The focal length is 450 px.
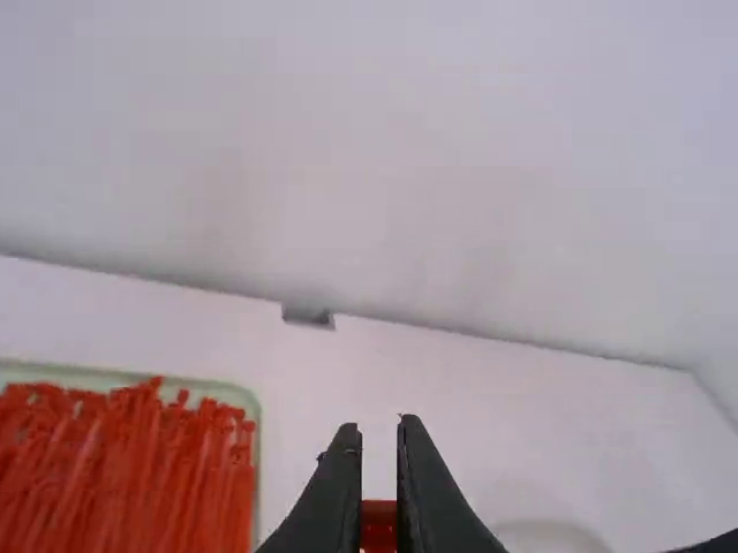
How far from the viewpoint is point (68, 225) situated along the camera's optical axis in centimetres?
43.4

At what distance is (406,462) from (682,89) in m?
0.55

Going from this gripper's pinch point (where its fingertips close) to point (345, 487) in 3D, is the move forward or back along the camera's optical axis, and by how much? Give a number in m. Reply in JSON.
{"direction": "back", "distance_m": 0.029}

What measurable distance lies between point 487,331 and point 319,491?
2.124ft

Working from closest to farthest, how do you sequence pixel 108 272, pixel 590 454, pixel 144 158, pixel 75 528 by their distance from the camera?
pixel 75 528 < pixel 144 158 < pixel 108 272 < pixel 590 454

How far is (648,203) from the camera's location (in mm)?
570

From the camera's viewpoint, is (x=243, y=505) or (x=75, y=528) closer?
(x=75, y=528)

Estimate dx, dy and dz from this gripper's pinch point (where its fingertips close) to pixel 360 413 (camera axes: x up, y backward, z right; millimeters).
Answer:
(-105, -379, -20)

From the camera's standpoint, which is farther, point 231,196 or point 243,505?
point 231,196

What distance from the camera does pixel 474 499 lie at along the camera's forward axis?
45.8 centimetres

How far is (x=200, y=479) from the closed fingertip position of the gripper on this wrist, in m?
0.31

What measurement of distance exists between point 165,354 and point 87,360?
0.06 metres

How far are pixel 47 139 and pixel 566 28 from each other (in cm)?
46.4

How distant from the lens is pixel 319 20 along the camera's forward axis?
0.36 m

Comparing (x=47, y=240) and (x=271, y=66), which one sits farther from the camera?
(x=47, y=240)

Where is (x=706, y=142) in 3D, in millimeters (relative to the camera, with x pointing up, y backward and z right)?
(163, -522, 383)

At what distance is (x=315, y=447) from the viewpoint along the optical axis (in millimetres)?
423

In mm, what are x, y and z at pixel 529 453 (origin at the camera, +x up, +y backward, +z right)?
(-208, -540, 182)

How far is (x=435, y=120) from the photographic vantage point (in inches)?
17.19

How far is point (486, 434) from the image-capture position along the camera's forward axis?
53.0 cm

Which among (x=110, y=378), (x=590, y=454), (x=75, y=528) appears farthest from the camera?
(x=590, y=454)

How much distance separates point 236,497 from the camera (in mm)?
351

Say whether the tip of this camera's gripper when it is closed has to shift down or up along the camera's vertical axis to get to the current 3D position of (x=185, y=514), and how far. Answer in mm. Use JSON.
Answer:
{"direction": "down", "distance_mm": 136}

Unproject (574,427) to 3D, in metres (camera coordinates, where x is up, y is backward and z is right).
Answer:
(-0.201, -0.612, 0.268)

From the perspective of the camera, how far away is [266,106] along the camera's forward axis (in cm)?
39.6

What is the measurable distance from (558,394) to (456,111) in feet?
1.43

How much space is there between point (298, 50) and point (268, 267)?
238mm
